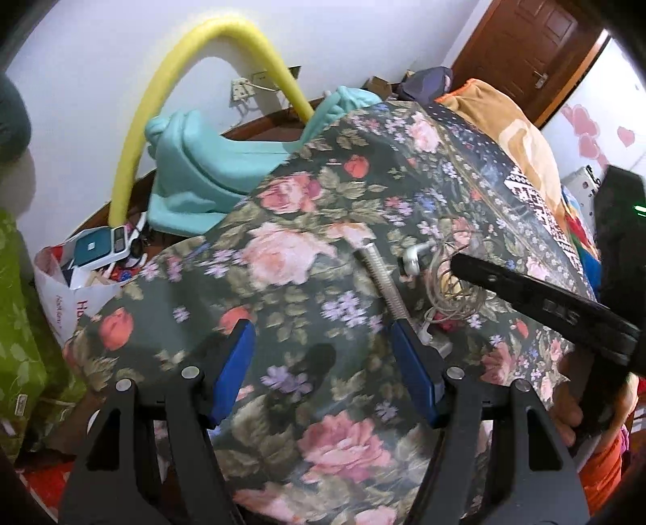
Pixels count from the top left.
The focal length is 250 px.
How far does the camera sit from the spot at pixel (440, 266)? Tell me briefly.
Answer: 21.5 cm or so.
Which of the yellow foam tube @ (170, 81) or the floral bedspread @ (291, 250) is the shorter distance from the camera? Tell me briefly.
Answer: The floral bedspread is in front.
what's the gap in depth from the spot at pixel (315, 405) to the spot at pixel (453, 123)
Tell me briefly.
Answer: Estimated 18.8 cm.
If I'm looking through this camera, how far away is the spot at pixel (274, 339)? Tell me briefly.
Answer: Maybe 15.0 cm.
The yellow foam tube @ (170, 81) from the floral bedspread @ (291, 250), distance? Tell me briefly.
Answer: Around 62.1 cm.
Say how far the spot at pixel (274, 339) is from the spot at pixel (312, 244). Tell me briefly.
Answer: That's roughly 6.9 cm.
